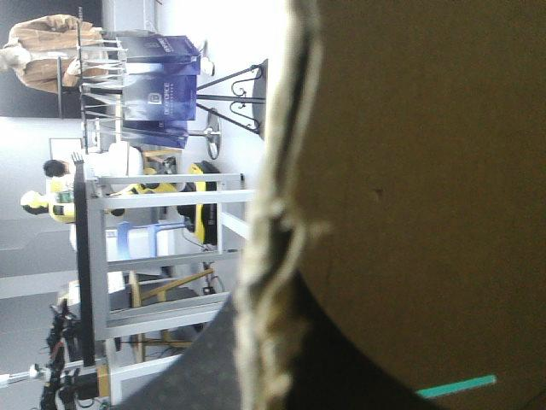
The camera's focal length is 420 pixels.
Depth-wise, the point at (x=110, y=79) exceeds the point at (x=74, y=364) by 0.57 m.
